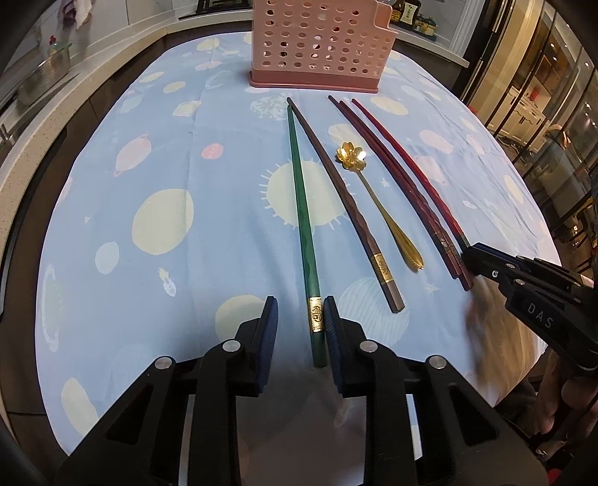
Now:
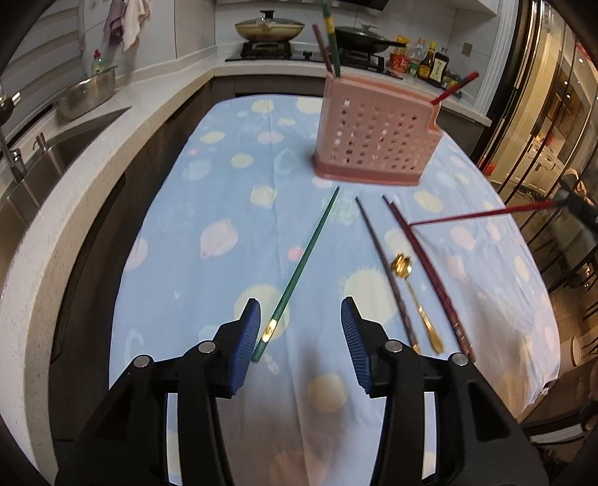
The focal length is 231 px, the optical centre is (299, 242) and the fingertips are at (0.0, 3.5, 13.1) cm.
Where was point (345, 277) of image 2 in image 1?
[271, 171]
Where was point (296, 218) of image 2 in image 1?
[218, 120]
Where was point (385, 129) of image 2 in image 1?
[322, 25]
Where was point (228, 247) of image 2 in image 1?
[141, 159]
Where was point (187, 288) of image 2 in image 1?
[96, 209]
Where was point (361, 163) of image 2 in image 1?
[300, 66]
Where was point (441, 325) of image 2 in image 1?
[415, 231]
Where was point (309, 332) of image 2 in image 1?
[216, 237]
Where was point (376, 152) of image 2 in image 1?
[315, 52]
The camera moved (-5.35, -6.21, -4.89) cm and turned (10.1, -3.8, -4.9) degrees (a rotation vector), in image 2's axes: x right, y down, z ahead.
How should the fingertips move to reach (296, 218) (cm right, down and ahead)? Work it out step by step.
Match in image 1: (218, 120)
Lens distortion: too large to triangulate
Depth by eye ≈ 26.8 cm
Right of the camera = (x − centre x) × depth ÷ focal length = (296 − 299) × 26.8 ÷ 231 = -0.3 cm
Down from the camera = (y − centre y) × depth ÷ focal length = (218 − 242) × 26.8 ÷ 231 = -2.8 cm
Offset = (right, down, depth) − fingertips = (-0.3, -2.8, 26.8) − (0.0, 3.5, 13.1) = (-0.3, -6.3, 13.7) cm
Between the fingers? no
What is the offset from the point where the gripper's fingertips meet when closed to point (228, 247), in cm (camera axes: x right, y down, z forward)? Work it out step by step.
Match in image 1: (141, 159)
Lens distortion: too large to triangulate
Depth by eye ≈ 23.4 cm
Right of the camera ≈ -7.4 cm
Down from the camera ≈ 0.5 cm
Offset = (right, down, depth) − fingertips = (-7.4, 0.5, 23.4) − (0.0, 3.5, 13.1) = (-7.4, -3.0, 10.3) cm
Between the fingers? no
